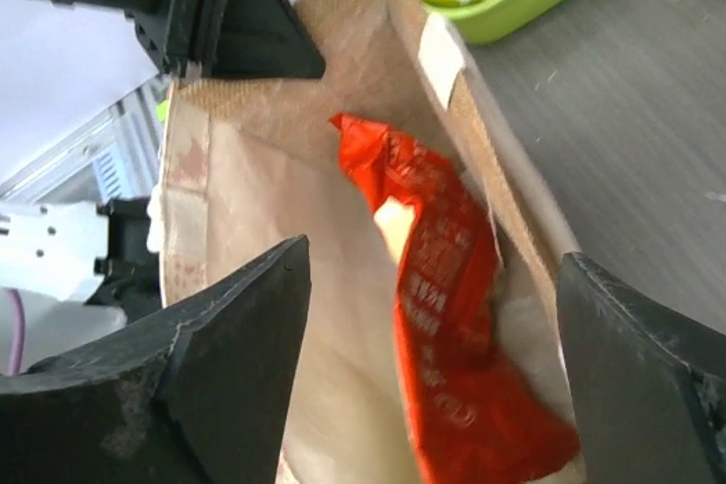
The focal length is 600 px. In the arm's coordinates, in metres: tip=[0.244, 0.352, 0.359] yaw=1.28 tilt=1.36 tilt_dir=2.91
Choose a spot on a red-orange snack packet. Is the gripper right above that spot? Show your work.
Red-orange snack packet: at (491, 440)
Spot straight below the gripper: (571, 415)
Offset right in the picture: about -0.033 m
Offset up in the picture: about -0.025 m
Picture right, in the arm's axes = (cos(yaw), sin(yaw)) = (cos(1.28), sin(1.28)) = (0.287, 0.958)
Picture up, in the arm's axes = (-sin(yaw), cos(yaw)) = (-0.958, 0.287)
Move = offset right * picture right + offset up * picture up = -0.033 * (0.287, 0.958) + (-0.025) * (-0.958, 0.287) = (0.014, -0.039) m
New position = tip + move = (0.244, 0.352) + (0.014, -0.039) = (0.258, 0.313) m
Distance to move = sqrt(0.014^2 + (-0.039)^2) = 0.041 m
Lined up (within 0.02 m)? 0.041 >= 0.02, so no
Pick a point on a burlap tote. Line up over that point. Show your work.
Burlap tote: at (254, 183)
Spot straight below the gripper: (571, 415)
Offset right in the picture: about -0.164 m
Offset up in the picture: about 0.122 m
Picture right, in the arm's axes = (cos(yaw), sin(yaw)) = (cos(1.28), sin(1.28)) = (0.287, 0.958)
Picture up, in the arm's axes = (-sin(yaw), cos(yaw)) = (-0.958, 0.287)
Move = offset right * picture right + offset up * picture up = -0.164 * (0.287, 0.958) + 0.122 * (-0.958, 0.287) = (-0.164, -0.122) m
New position = tip + move = (0.244, 0.352) + (-0.164, -0.122) = (0.080, 0.230) m
Distance to move = sqrt((-0.164)^2 + (-0.122)^2) = 0.204 m
Lined up before moving (within 0.02 m)? 0.204 >= 0.02, so no
